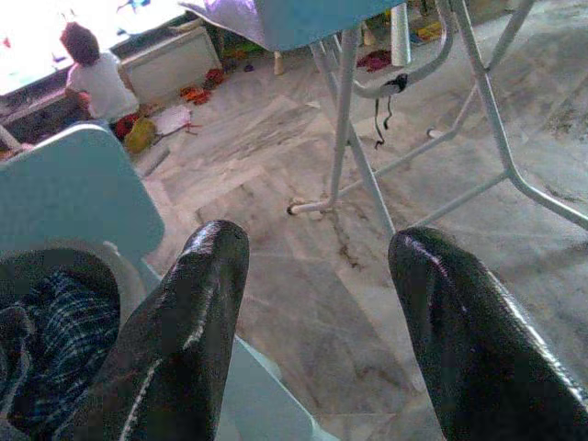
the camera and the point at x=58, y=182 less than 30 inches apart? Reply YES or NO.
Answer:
YES
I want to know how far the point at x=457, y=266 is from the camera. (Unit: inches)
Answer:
about 2.8 inches
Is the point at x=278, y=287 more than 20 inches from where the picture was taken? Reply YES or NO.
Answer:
YES
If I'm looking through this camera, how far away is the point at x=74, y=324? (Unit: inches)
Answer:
about 12.4 inches
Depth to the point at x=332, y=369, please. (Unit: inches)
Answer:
about 32.3 inches
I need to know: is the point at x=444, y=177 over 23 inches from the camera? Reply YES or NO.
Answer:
YES
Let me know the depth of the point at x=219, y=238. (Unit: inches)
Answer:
about 3.4 inches
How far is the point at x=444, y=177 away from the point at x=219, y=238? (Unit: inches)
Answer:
about 44.6 inches
